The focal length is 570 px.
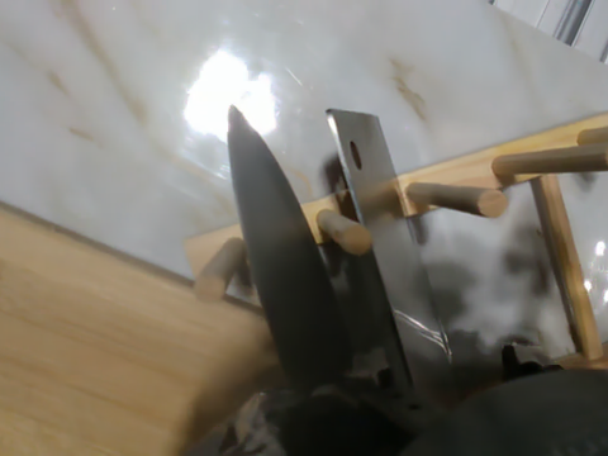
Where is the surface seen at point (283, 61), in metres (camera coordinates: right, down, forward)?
(-0.010, -0.077, 0.269)

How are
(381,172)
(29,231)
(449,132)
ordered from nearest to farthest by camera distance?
(381,172), (29,231), (449,132)

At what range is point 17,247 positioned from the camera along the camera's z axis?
250 millimetres

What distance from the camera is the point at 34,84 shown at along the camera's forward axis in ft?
0.866

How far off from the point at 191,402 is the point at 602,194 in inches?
8.75

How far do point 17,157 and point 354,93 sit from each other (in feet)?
0.504

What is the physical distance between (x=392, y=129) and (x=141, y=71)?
0.118 m

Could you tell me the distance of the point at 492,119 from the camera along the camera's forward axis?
276 mm

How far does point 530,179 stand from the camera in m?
0.274

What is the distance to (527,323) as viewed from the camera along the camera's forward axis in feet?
0.930

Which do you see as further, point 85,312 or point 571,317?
point 571,317

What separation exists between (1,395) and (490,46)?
0.889ft

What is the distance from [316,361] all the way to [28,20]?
19.4 cm

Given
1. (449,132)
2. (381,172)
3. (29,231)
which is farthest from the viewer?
(449,132)

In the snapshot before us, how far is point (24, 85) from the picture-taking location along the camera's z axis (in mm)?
264

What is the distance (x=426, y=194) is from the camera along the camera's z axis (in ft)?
0.696

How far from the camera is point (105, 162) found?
26.8cm

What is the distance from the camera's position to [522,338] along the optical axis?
0.930 feet

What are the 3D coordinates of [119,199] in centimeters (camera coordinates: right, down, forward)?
(-8.3, -1.3, 26.9)

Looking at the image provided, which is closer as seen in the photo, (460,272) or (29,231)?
(29,231)

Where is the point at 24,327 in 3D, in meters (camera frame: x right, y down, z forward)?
(-0.117, 0.042, 0.252)

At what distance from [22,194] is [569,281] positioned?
0.849 feet
